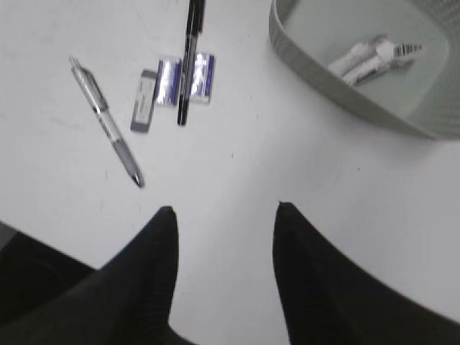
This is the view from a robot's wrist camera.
What would it take, sideways and vertically, for the arm to point at the waste paper at column 374, row 58? No need to be exact. Say it as you would aloud. right: one hundred forty-four millimetres / up: twenty-one millimetres
Work out how far left or right the basket at column 323, row 86 is from the claw. No need to be exact. Say it as you would aloud. right: ninety-two millimetres
Estimate how much forward motion is left before the fingertips draw even with the basket at column 323, row 86. No need to be exact. Say it as you would aloud. two hundred twenty-three millimetres
Relative to my fingertips, how far to the side is the black pen at column 188, row 60? No need to be exact. Say it as you would aloud. left: thirty-three millimetres
